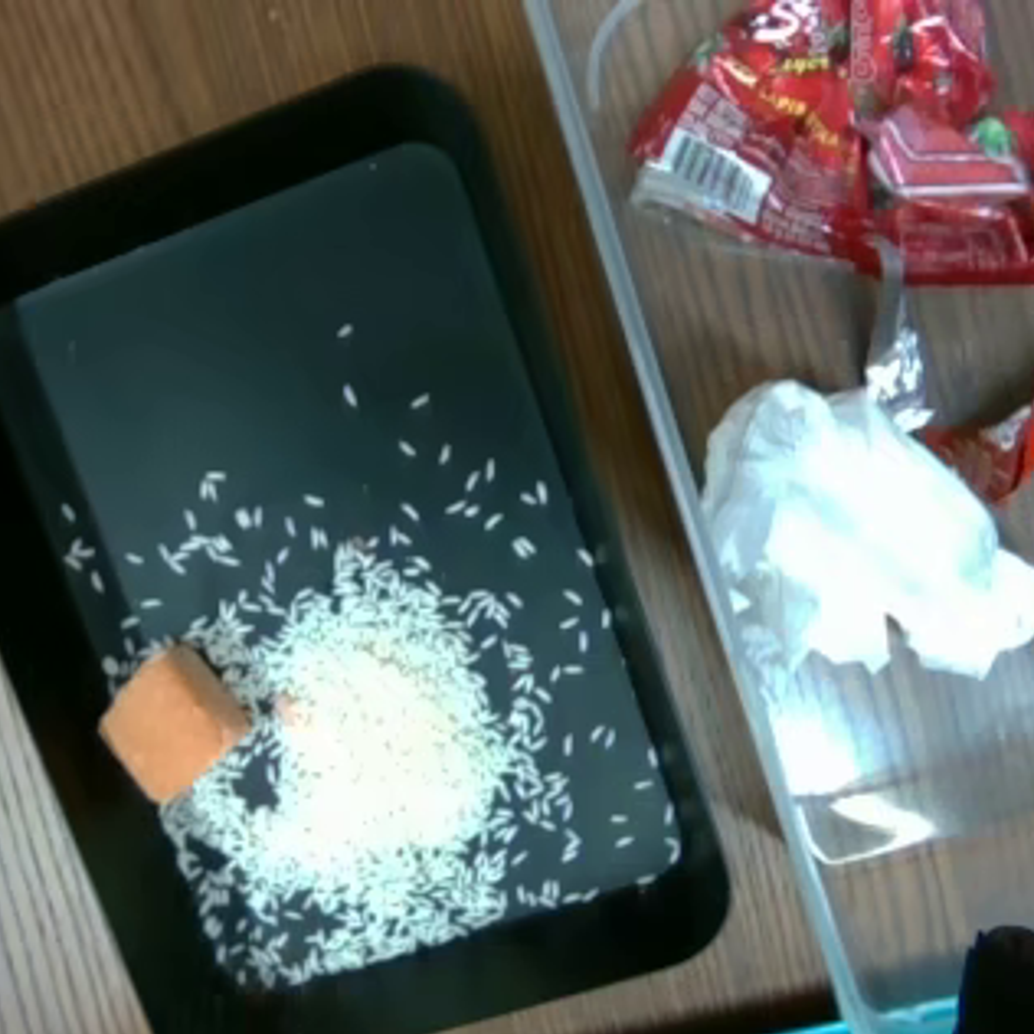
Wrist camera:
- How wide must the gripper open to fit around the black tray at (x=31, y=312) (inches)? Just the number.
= 7.4
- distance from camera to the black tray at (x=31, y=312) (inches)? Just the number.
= 13.4
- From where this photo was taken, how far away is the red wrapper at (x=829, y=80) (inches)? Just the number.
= 11.6
